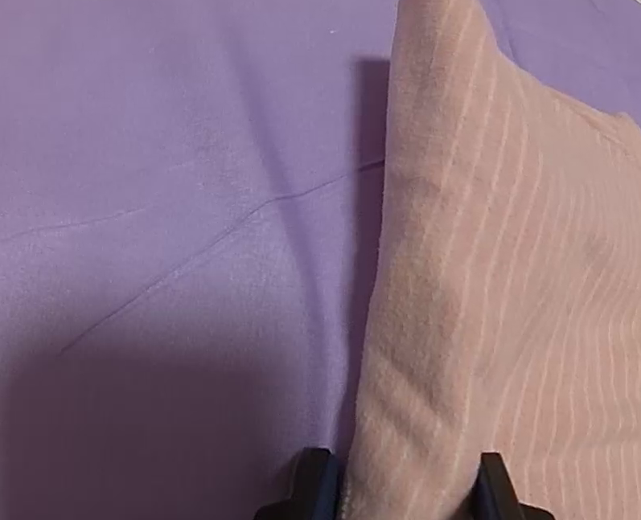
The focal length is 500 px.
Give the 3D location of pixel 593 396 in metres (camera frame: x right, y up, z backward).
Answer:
(0.077, -0.037, -0.120)

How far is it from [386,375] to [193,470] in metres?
0.05

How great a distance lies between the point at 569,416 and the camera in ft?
0.38

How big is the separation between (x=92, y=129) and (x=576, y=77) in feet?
0.72

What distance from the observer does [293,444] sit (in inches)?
4.24

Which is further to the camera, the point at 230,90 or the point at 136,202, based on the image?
the point at 230,90

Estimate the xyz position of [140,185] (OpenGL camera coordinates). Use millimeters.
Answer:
(-49, 21, -128)

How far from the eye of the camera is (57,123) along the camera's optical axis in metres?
0.13

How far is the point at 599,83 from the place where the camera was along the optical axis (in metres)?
0.22

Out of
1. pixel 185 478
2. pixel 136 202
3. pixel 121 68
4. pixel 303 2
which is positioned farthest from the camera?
pixel 303 2

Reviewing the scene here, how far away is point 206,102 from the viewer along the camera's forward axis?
0.15m

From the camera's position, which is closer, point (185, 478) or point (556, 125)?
point (185, 478)

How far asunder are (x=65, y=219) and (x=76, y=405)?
0.05 meters

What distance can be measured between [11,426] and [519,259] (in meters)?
0.13

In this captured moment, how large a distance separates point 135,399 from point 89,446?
16 mm

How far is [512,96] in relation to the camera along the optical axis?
133mm

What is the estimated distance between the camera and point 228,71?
0.510ft

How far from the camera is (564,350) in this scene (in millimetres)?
125

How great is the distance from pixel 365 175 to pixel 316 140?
1.9 cm

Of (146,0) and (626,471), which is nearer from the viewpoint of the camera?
(626,471)

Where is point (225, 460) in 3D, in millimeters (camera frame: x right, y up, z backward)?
(-22, -44, -103)

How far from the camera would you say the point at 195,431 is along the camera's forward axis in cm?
10.4

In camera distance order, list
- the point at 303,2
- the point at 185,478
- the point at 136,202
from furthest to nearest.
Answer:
the point at 303,2 → the point at 136,202 → the point at 185,478
